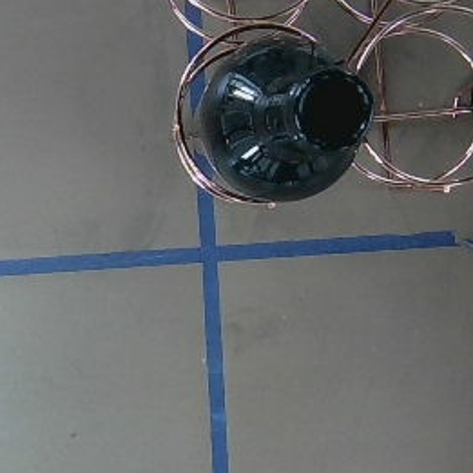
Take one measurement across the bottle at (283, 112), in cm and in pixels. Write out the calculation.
Real span ≈ 6.7 cm
Edges: (243, 194), (315, 48)
Span in the image = √((315 − 243)² + (194 − 48)²) = 163 px
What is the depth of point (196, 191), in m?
0.52
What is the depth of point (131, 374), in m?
0.53
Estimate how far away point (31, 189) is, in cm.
51.7
